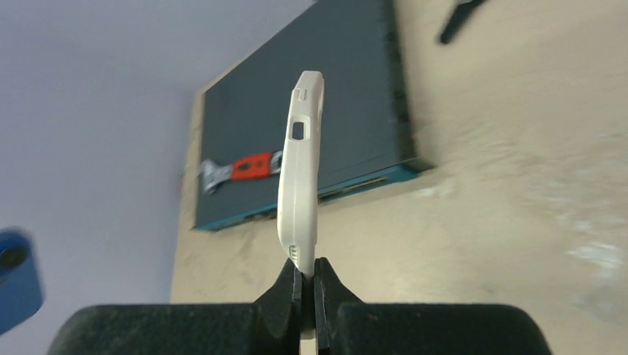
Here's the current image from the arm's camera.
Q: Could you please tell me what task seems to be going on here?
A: The gripper seems to be holding or moving a slim, pale object above a work surface.
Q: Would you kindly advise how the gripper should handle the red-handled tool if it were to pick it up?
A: It would be best to grasp it firmly around the red handle, keeping clear of the metal head.
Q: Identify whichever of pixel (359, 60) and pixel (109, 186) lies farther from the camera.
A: Pixel (109, 186)
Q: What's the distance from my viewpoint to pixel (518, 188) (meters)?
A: About 0.317 meters
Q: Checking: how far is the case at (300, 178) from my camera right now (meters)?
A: About 0.114 meters
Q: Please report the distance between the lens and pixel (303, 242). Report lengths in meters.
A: About 0.111 meters
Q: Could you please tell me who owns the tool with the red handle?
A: Sorry, the photo can't tell us that.
